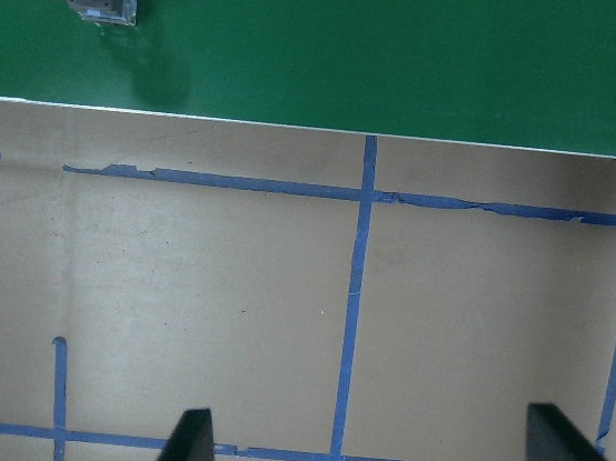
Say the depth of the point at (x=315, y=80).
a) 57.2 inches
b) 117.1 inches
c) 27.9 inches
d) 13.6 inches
d)

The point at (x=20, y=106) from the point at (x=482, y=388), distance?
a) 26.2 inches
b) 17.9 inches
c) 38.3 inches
b)

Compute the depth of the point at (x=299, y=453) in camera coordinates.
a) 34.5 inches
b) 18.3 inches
b)

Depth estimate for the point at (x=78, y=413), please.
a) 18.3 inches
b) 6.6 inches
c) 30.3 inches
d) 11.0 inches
a)

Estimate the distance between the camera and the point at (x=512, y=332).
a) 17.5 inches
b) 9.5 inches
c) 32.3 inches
a)

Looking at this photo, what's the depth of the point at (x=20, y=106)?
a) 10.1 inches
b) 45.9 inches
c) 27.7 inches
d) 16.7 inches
d)

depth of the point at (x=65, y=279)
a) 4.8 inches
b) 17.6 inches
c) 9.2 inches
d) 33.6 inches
b)

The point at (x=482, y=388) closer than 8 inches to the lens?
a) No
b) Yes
a)

